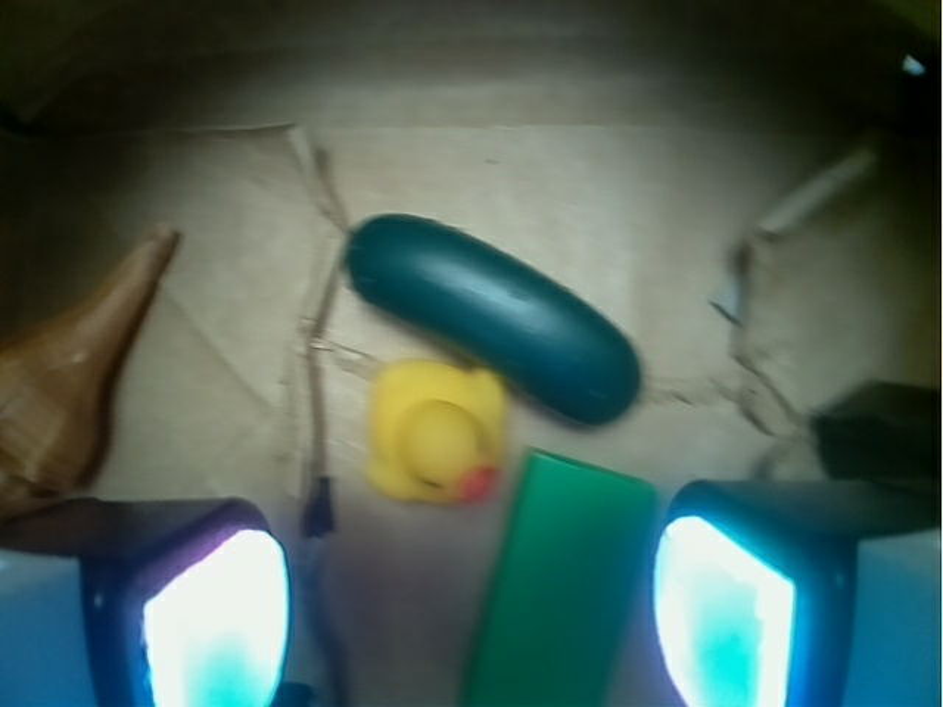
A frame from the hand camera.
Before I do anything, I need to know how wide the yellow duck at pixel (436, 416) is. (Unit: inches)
1.1 inches.
